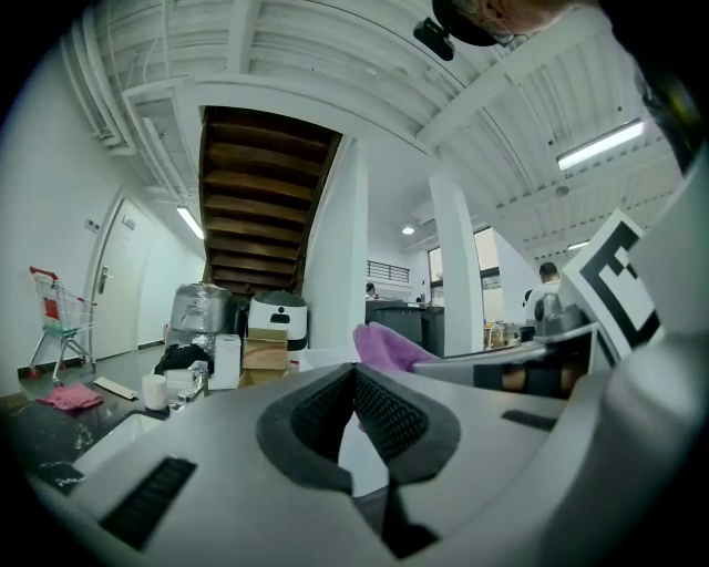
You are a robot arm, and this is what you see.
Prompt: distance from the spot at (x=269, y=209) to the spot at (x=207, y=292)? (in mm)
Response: 1057 millimeters

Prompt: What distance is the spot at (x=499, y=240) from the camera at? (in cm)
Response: 445.4 centimeters

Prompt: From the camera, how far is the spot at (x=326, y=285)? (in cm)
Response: 139.2 centimeters

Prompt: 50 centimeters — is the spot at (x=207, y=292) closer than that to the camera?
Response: No

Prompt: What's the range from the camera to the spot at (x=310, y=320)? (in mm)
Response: 1788 millimeters

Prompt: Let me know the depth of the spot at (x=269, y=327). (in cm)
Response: 128.0 centimeters

